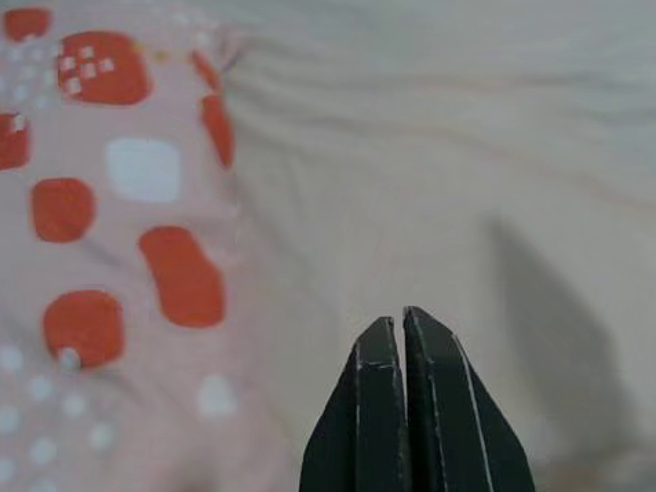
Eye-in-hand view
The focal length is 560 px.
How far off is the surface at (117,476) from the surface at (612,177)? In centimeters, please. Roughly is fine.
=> 45 centimetres
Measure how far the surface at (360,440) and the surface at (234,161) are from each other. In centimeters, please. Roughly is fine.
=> 47 centimetres
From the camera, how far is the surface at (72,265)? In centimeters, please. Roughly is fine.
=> 31 centimetres
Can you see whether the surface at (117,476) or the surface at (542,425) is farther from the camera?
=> the surface at (542,425)
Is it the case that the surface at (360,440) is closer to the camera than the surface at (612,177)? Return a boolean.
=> true
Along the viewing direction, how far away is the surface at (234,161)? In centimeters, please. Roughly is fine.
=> 53 centimetres
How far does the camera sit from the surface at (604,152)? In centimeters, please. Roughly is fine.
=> 51 centimetres
